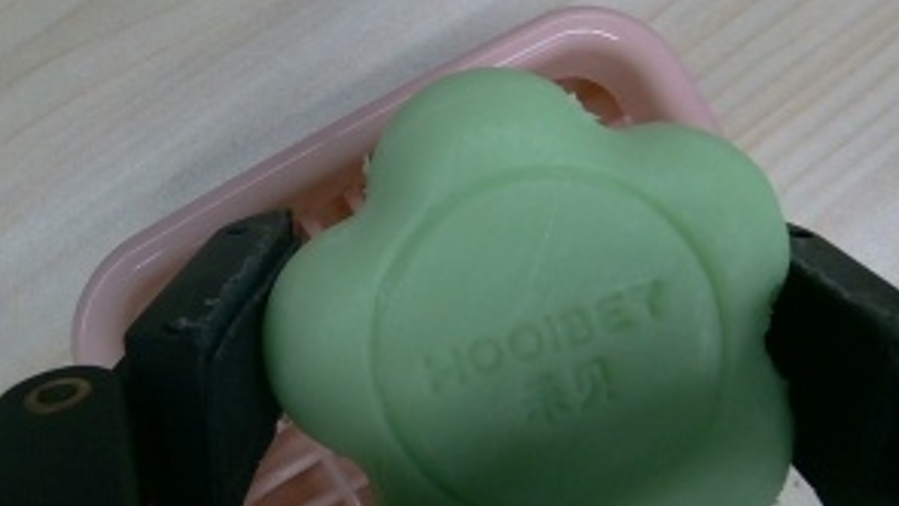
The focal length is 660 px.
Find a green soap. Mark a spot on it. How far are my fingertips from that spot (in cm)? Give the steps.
Where the fingertips would meet: pixel (507, 257), depth ≈ 11.4 cm
Green soap: pixel (516, 324), depth ≈ 7.4 cm
Ahead = object depth − fingertip depth = 7.4 − 11.4 = -4.0 cm
Right of the fingertips ≈ -0.2 cm
Down from the fingertips ≈ 0.5 cm
Straight-line distance = √(ahead² + right² + down²) = √((-4.0)² + (-0.2)² + 0.5²) = 4.0 cm
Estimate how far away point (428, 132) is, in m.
0.08
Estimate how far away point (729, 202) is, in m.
0.08
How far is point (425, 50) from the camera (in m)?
0.15
